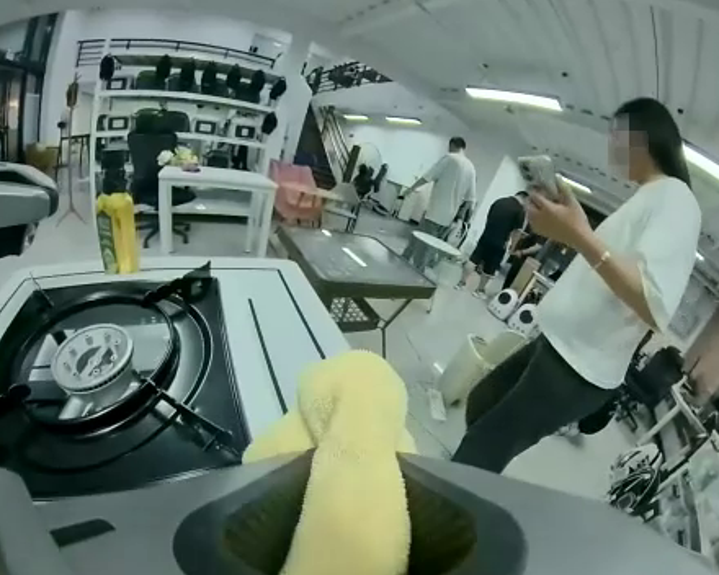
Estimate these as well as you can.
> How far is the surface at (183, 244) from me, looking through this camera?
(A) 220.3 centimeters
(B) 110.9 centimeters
A
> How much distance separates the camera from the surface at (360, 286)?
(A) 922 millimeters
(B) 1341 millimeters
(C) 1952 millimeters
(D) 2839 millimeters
A
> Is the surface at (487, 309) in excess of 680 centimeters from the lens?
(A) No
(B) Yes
A
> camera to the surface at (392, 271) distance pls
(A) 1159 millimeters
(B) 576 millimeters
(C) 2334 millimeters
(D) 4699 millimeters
A
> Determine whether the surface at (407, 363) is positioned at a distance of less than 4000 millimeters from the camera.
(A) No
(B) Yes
B
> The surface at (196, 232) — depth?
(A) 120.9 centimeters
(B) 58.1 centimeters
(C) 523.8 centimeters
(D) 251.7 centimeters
D
